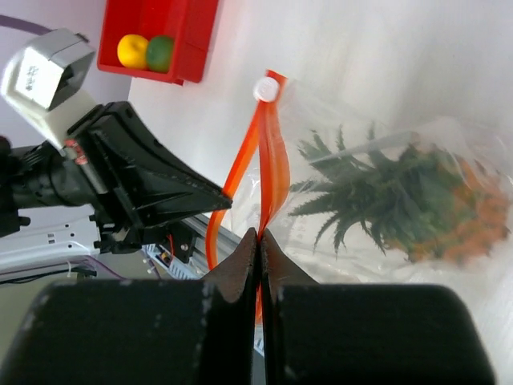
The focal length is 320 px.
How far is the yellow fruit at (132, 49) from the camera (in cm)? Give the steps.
Physical size ≈ 6.2 cm
Opposite edges: (131, 68), (133, 35)
Size in pixels = √((133 - 131)² + (68 - 35)²) = 33 px
Depth = focal length × physical size / size in pixels = 320 × 6.2 / 33 = 60.1 cm
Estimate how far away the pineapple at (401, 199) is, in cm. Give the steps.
Physical size ≈ 12.1 cm
Opposite edges: (395, 249), (408, 146)
Size in pixels = √((408 - 395)² + (249 - 146)²) = 104 px
Depth = focal length × physical size / size in pixels = 320 × 12.1 / 104 = 37.2 cm
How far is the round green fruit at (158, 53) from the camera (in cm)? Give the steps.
Physical size ≈ 5.9 cm
Opposite edges: (155, 70), (162, 36)
Size in pixels = √((162 - 155)² + (70 - 36)²) = 35 px
Depth = focal length × physical size / size in pixels = 320 × 5.9 / 35 = 53.9 cm
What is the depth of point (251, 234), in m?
0.14
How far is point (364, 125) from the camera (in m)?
0.41
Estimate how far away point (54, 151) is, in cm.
26.4
